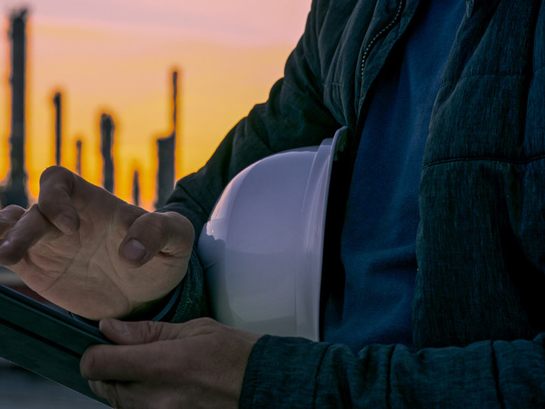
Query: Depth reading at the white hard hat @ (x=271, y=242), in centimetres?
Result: 138 cm.
